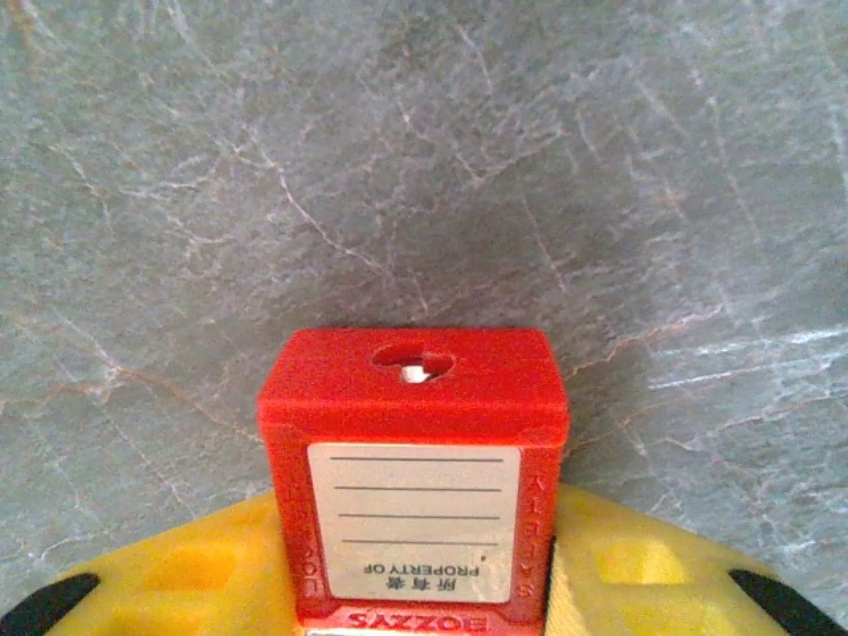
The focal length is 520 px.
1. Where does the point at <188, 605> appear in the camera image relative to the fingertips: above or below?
below
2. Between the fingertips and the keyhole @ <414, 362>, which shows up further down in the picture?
the fingertips
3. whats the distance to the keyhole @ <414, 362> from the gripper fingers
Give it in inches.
1.3
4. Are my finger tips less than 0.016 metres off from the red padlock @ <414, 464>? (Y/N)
N
